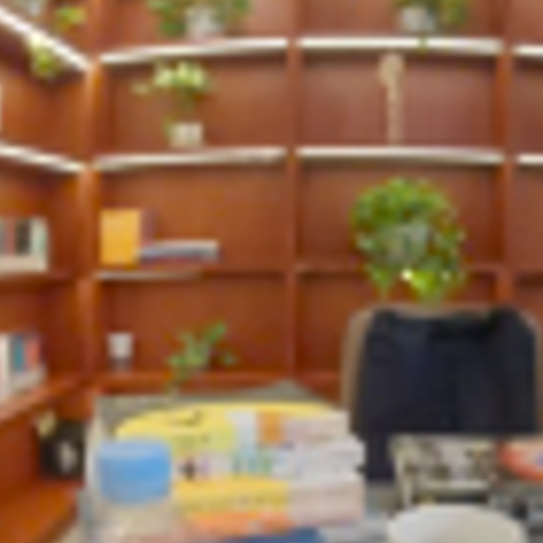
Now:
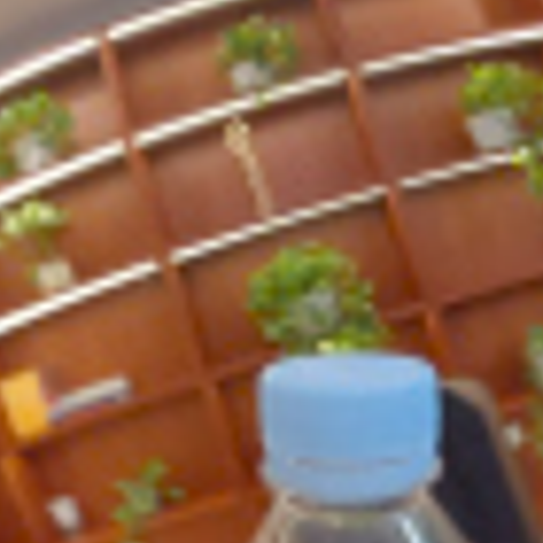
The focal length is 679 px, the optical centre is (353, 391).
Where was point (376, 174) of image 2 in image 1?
[498, 142]
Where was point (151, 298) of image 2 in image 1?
[266, 181]
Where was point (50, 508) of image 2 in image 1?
[109, 336]
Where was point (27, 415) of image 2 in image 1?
[119, 247]
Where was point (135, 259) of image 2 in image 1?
[264, 143]
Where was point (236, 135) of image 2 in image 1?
[388, 68]
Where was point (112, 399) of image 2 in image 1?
[200, 257]
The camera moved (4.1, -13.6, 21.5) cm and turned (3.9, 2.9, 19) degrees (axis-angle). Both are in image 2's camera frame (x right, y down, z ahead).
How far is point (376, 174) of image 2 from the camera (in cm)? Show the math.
In image 1: (498, 142)
Lens distortion: too large to triangulate
Estimated depth ≈ 229.4 cm
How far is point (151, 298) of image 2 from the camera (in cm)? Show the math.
In image 1: (266, 181)
Lens distortion: too large to triangulate
Estimated depth ≈ 240.2 cm
